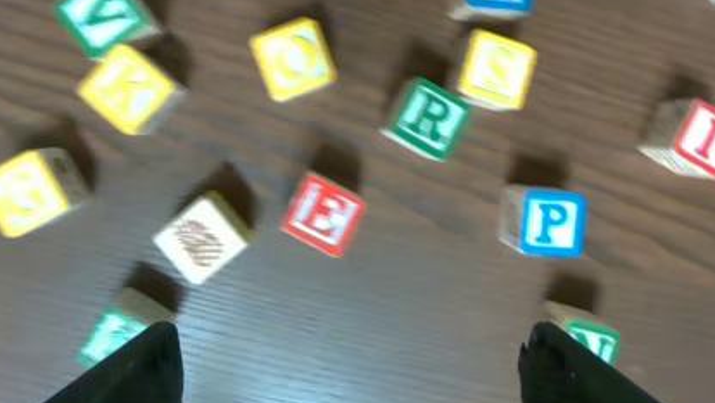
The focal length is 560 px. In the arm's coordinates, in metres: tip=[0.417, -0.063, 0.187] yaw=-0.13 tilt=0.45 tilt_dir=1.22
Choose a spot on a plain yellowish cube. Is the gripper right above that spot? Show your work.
Plain yellowish cube: at (30, 189)
Where the gripper would land: (307, 222)
Offset right in the picture ~ -0.123 m
Offset up in the picture ~ 0.014 m
Picture right, in the arm's axes = (cos(yaw), sin(yaw)) = (cos(-0.13), sin(-0.13)) = (0.992, -0.130)
Picture up, in the arm's axes = (-sin(yaw), cos(yaw)) = (0.130, 0.992)
Move = offset right * picture right + offset up * picture up = -0.123 * (0.992, -0.130) + 0.014 * (0.130, 0.992) = (-0.120, 0.030) m
Goal = tip + move = (0.417, -0.063) + (-0.120, 0.030) = (0.297, -0.033) m
Length of the move = sqrt((-0.120)**2 + 0.030**2) = 0.124 m
Lined up (within 0.02 m)? 0.124 >= 0.02, so no
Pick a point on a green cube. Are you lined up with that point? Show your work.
Green cube: at (430, 118)
Where the gripper would land: (307, 222)
Offset right in the picture ~ 0.057 m
Offset up in the picture ~ 0.048 m
Picture right, in the arm's axes = (cos(yaw), sin(yaw)) = (cos(-0.13), sin(-0.13)) = (0.992, -0.130)
Picture up, in the arm's axes = (-sin(yaw), cos(yaw)) = (0.130, 0.992)
Move = offset right * picture right + offset up * picture up = 0.057 * (0.992, -0.130) + 0.048 * (0.130, 0.992) = (0.063, 0.040) m
Goal = tip + move = (0.417, -0.063) + (0.063, 0.040) = (0.480, -0.023) m
Length of the move = sqrt(0.063**2 + 0.040**2) = 0.075 m
Lined up (within 0.02 m)? 0.075 >= 0.02, so no
